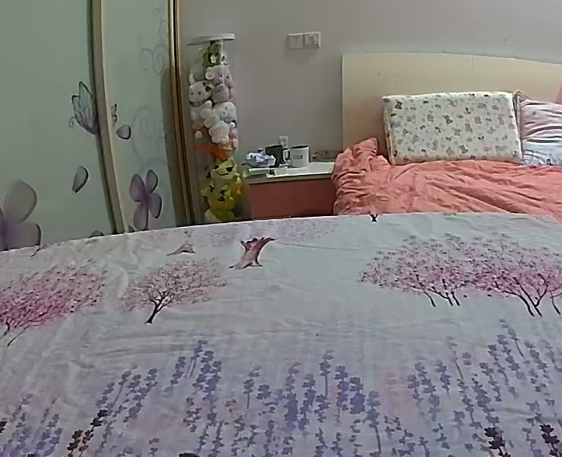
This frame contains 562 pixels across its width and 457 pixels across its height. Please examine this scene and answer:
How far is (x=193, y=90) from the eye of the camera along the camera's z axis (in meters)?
2.316

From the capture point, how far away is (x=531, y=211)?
1471 millimetres

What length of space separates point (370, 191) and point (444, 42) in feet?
3.794

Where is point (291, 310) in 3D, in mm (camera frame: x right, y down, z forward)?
(9, 76, 442)

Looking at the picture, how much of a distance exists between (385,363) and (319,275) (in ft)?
0.586

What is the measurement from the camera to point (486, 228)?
60.5 cm

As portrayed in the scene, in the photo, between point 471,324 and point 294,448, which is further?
point 471,324

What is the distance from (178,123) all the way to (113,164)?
0.743 m

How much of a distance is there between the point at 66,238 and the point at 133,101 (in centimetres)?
74.3

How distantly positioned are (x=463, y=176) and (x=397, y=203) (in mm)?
524

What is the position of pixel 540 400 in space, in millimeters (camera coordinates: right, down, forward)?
(175, 115, 275)

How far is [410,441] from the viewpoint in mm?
263

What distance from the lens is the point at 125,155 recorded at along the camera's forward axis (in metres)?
1.907

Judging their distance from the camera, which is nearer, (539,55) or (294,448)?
(294,448)

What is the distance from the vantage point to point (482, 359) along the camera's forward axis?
0.332 metres

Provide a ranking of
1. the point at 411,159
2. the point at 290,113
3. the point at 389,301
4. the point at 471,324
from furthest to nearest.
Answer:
the point at 290,113, the point at 411,159, the point at 389,301, the point at 471,324

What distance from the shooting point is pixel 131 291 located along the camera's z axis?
0.528 m

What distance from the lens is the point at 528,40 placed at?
7.268 feet

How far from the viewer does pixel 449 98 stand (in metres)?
2.188

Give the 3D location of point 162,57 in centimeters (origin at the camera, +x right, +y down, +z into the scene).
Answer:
(-64.3, -88.0, 229.9)

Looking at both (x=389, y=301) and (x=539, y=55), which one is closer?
(x=389, y=301)

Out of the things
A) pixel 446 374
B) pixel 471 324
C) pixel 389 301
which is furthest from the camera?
pixel 389 301

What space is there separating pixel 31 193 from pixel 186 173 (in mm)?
1294
